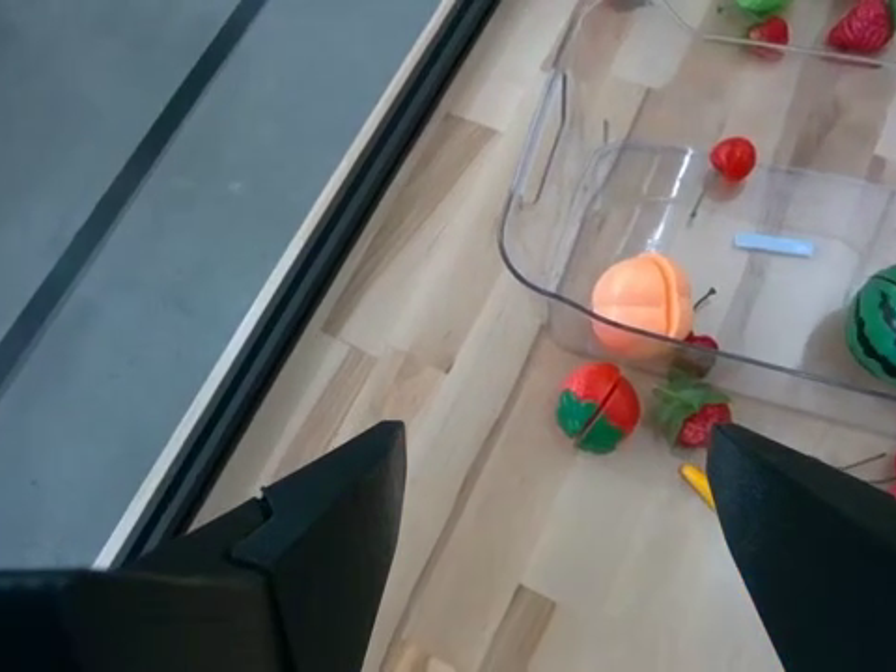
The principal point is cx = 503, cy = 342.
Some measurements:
In centimeters, what is the displacement from the camera's optical center to the small red berry? Use the axes x right, y down, z forward.

(13.6, -10.9, 35.5)

